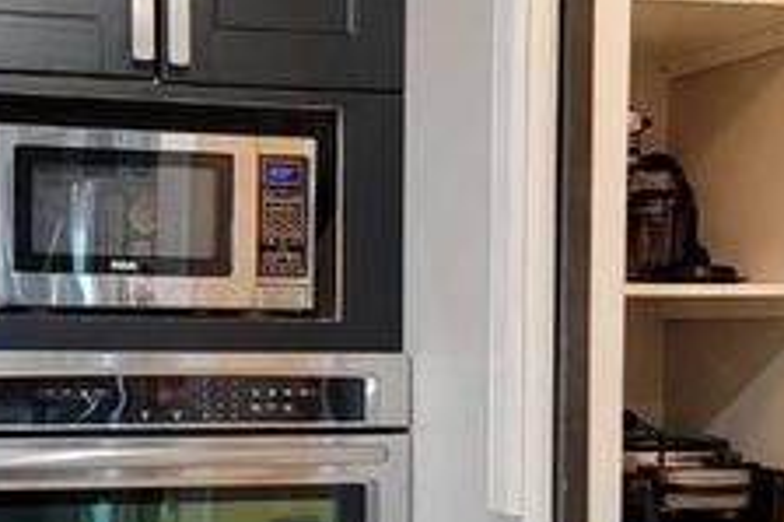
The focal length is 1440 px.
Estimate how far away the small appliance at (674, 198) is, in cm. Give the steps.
Endpoints: (648, 113), (648, 282)
Real span ≈ 29.5 cm
Span in the image = 282 - 113 = 169 px
Distance from the camera = focal length * real span / span in the image = 1440 * 29.5 / 169 = 251.4 cm
